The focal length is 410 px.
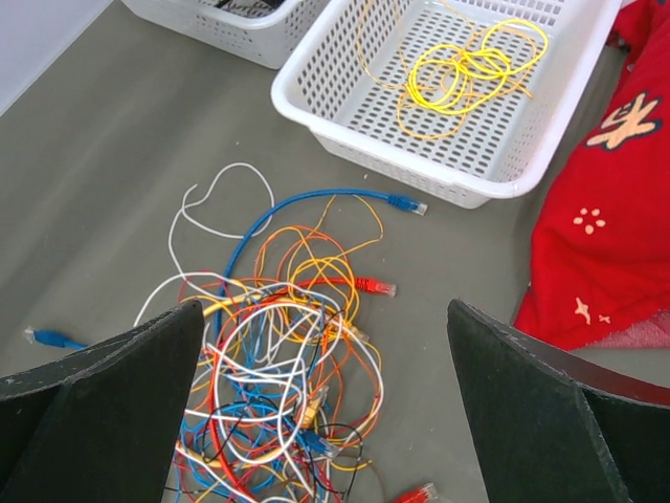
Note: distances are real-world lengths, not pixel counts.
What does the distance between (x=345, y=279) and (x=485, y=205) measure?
0.563 feet

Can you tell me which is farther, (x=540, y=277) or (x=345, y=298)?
(x=345, y=298)

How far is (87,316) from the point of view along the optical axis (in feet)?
1.45

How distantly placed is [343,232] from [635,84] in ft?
1.04

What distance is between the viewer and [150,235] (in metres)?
0.47

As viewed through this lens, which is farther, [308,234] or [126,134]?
[126,134]

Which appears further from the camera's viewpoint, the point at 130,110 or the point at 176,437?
the point at 130,110

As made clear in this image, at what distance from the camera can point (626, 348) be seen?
1.219 ft

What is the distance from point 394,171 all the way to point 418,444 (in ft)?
0.88

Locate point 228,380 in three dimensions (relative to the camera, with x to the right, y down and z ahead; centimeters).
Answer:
(-10.3, 12.2, 39.6)

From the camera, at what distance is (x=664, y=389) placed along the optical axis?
75 millimetres

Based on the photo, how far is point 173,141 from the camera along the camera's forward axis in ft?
1.71

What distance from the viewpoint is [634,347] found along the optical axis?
36.6 centimetres

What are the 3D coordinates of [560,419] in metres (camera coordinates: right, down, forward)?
(0.043, 0.031, 0.077)

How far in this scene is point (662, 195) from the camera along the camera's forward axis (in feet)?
1.07

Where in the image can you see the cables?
[283,377]

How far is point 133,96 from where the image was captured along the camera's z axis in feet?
1.83

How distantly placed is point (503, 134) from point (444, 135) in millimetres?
67
